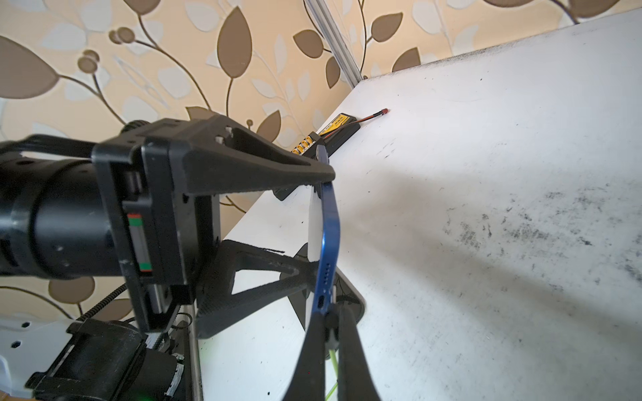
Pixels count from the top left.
Quick one: the surface at (510, 205) nearer the lens than the surface at (235, 368)? (yes/no) yes
Does the surface at (236, 298) appear deeper in the image than the surface at (515, 306)? (yes/no) no
Estimate the distance between the camera and the surface at (132, 207). 0.101 m
Estimate how far from the lens the surface at (319, 288) is. 0.105 m
What's the depth of the surface at (100, 330) in this frame? 0.290 m
